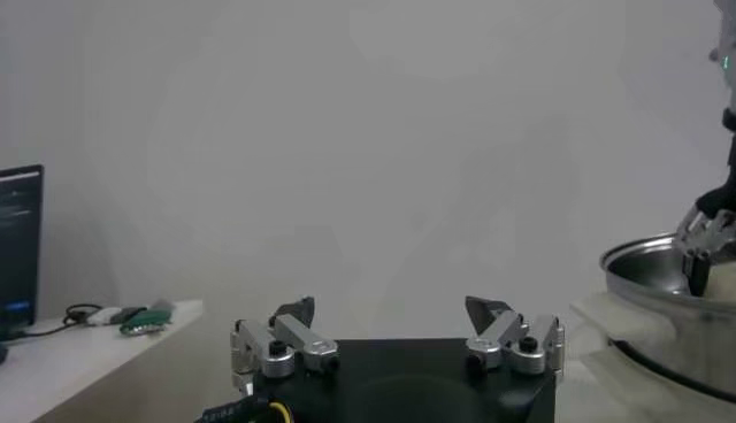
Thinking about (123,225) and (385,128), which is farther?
(123,225)

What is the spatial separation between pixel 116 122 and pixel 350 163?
444 millimetres

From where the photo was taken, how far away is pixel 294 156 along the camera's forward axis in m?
0.66

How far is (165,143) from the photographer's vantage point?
684mm

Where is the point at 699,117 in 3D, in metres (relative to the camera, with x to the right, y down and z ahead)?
(0.510, -0.151, 0.581)

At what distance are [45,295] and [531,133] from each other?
957 mm

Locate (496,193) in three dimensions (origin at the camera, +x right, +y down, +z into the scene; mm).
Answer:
(206, -35, 625)

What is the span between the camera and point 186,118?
2.217 feet

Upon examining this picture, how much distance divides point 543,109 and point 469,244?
24.7cm

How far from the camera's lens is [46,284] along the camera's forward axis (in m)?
0.73

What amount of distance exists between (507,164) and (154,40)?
65.4 cm

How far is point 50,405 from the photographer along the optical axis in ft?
1.09

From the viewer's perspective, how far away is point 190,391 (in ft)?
2.35

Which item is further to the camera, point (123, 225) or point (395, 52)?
point (123, 225)

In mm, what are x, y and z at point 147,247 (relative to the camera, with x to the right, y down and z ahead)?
(-420, 61, 705)

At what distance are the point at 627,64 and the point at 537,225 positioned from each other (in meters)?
0.29

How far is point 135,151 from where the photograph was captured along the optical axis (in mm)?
692

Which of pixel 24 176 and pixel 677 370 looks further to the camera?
pixel 24 176

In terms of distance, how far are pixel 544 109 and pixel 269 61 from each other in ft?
1.53

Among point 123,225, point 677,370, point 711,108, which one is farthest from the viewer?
point 123,225

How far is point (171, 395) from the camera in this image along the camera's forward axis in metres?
0.72

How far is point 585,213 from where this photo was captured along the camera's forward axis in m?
0.61

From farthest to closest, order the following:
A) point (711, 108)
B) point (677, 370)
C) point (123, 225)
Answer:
point (123, 225)
point (711, 108)
point (677, 370)
